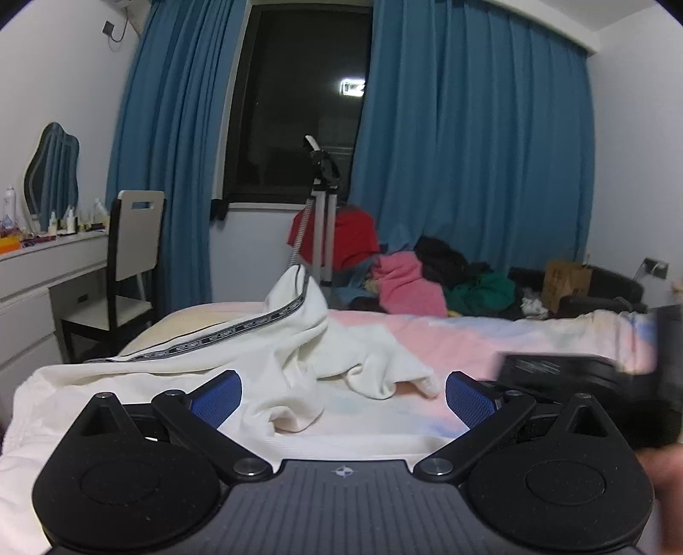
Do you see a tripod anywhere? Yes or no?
Yes.
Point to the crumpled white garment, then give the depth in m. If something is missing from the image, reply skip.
(273,349), 0.5 metres
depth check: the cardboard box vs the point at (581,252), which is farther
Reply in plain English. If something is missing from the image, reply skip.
Probably the point at (581,252).
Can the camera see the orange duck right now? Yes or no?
No.
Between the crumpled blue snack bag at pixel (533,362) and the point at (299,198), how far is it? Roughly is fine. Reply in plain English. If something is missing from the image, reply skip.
skip
